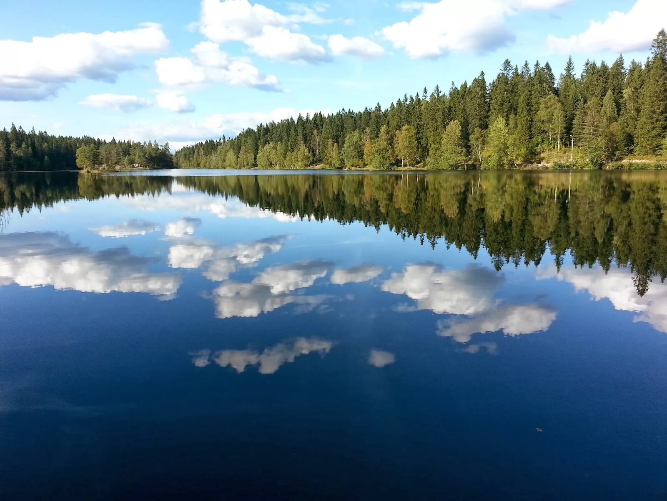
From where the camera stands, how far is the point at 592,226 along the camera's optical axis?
24250mm

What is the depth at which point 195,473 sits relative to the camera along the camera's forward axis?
5.94 metres

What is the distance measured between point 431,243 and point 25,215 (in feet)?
110

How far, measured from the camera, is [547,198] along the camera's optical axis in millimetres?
38438

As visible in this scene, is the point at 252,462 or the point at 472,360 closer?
the point at 252,462

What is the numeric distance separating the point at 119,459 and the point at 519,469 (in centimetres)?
569

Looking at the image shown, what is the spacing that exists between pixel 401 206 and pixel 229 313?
26015 mm

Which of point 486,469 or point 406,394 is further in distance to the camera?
point 406,394

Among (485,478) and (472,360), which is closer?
(485,478)

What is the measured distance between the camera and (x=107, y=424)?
707 cm

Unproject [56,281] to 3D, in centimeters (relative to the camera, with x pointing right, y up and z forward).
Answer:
(-1013, -113, 1573)

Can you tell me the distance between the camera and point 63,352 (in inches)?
389

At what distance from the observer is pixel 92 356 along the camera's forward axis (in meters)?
9.62

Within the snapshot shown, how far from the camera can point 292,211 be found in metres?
35.4

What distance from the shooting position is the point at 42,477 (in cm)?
598

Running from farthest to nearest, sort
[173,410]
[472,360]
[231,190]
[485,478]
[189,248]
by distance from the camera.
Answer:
[231,190] → [189,248] → [472,360] → [173,410] → [485,478]

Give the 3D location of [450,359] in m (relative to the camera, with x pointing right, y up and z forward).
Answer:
(2.48, -2.31, 9.12)

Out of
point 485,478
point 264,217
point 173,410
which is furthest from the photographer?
point 264,217

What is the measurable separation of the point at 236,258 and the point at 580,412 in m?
14.5

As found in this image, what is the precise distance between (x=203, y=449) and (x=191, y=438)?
36cm

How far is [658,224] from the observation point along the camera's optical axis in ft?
77.6

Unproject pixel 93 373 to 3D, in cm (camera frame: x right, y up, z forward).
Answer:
(-489, -250, 878)

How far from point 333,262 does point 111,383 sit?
10725 millimetres
